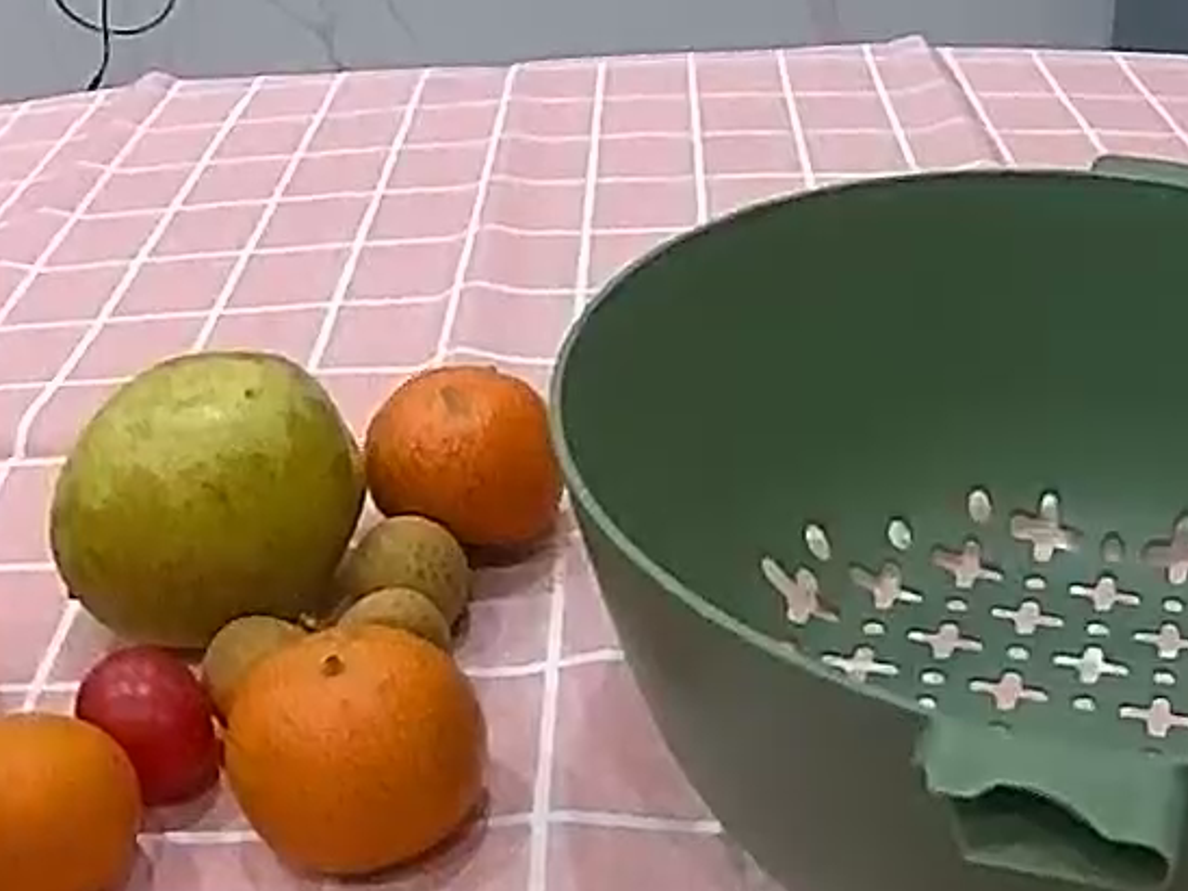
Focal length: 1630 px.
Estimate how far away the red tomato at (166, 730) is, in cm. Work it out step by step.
True size ≈ 3.1 cm
Opposite edges: (105, 655), (209, 783)
Size in pixels = √((209 - 105)² + (783 - 655)²) = 165 px
Distance = focal length × true size / size in pixels = 1630 × 3.1 / 165 = 30.6 cm
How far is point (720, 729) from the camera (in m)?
0.233
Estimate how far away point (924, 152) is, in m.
0.559
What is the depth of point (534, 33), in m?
1.712
